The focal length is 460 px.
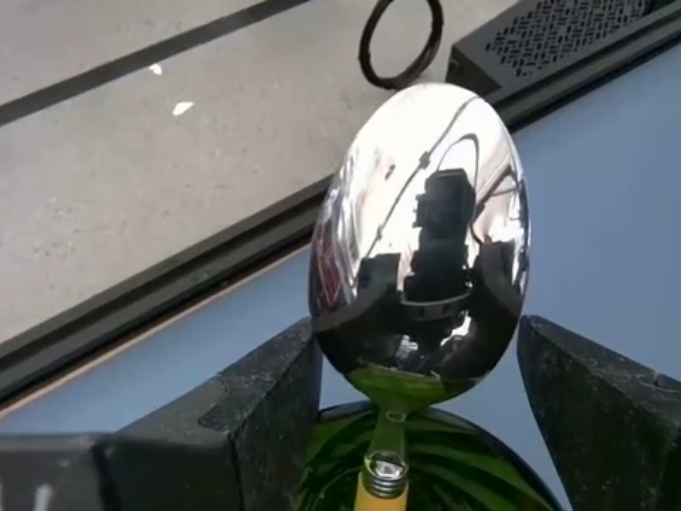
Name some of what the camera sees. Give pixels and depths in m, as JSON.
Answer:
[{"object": "orange-handled spoon", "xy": [417, 256], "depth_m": 0.093}]

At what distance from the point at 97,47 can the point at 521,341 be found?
159.0 cm

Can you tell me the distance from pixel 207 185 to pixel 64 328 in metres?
1.006

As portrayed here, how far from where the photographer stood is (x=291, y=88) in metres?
1.289

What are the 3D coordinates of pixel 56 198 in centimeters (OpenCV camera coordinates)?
(-68.9, -14.0, 119.0)

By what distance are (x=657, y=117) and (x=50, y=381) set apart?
0.356m

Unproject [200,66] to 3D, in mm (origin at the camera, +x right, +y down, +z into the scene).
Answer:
(-387, -532, 1333)

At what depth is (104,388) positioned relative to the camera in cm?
21.8

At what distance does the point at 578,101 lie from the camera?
26.9cm

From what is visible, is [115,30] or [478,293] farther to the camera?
[115,30]

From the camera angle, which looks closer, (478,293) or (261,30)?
(478,293)

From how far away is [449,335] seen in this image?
0.309ft

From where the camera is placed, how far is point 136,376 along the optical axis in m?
0.219

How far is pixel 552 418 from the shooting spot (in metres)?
0.085

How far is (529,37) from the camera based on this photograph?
0.644 metres

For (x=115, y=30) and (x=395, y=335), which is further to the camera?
(x=115, y=30)

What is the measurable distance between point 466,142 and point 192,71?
1.398 metres

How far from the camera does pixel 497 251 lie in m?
0.091
